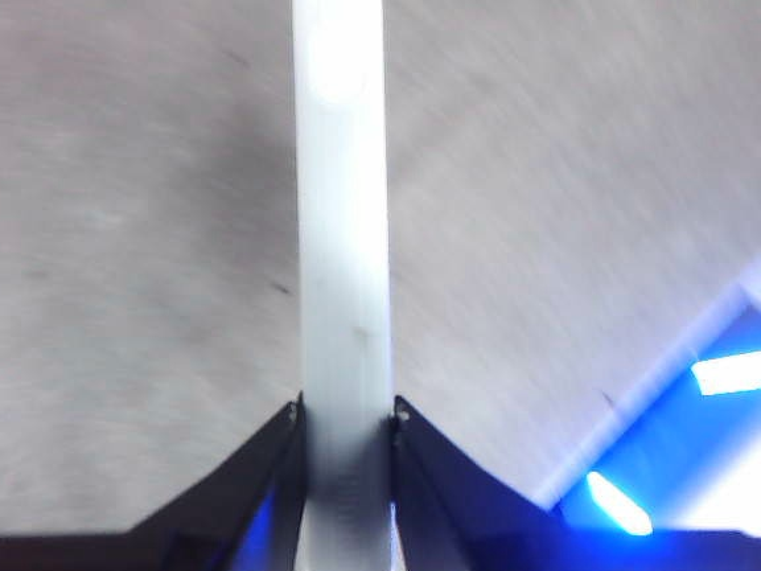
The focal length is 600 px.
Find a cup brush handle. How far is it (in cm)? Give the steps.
Position in the image: (341, 241)
Endpoints: (300, 295), (389, 293)
Size in the image = √((389 − 300)² + (295 − 293)²) = 89 px
True size ≈ 1.7 cm
Distance from the camera = focal length × true size / size in the image = 600 × 1.7 / 89 = 11.5 cm
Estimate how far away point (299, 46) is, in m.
0.116
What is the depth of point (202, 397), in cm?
28.4
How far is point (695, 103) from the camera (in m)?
0.276
